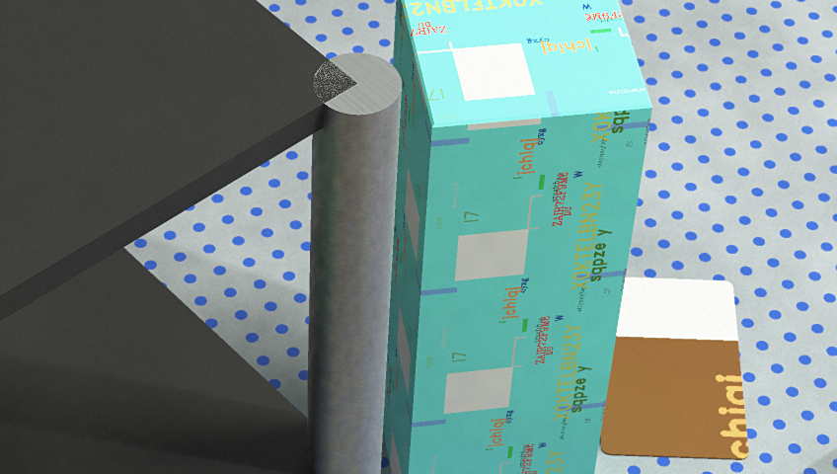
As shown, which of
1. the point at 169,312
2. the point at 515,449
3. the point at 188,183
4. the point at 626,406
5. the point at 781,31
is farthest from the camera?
the point at 781,31

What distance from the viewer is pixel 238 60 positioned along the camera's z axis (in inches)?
24.35

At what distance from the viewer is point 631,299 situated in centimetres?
97.2

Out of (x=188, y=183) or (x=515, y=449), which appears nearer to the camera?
(x=188, y=183)

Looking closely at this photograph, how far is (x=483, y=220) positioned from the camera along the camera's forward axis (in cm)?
77.7

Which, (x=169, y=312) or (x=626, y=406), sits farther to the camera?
(x=626, y=406)

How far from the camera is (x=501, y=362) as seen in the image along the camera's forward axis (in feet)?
2.73

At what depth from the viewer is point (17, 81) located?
2.002 feet

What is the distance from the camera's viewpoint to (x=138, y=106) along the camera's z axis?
60.6 centimetres

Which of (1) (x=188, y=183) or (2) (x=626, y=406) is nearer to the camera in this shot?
(1) (x=188, y=183)

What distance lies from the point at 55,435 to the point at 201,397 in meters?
0.04

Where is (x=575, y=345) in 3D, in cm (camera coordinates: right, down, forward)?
(5.2, 3.5, 83.0)

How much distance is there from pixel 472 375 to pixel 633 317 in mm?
149

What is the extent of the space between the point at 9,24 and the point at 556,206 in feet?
0.70

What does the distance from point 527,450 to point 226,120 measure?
0.969 feet

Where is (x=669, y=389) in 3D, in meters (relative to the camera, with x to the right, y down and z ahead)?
(0.093, 0.057, 0.943)

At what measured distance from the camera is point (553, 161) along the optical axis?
0.76m

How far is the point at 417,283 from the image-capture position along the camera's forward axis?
80.4cm

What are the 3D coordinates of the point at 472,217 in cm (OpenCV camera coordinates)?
(1.6, -0.6, 77.5)

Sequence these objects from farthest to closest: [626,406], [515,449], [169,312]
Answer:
[626,406] → [515,449] → [169,312]

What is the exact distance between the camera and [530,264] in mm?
796

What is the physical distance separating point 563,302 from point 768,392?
0.529ft
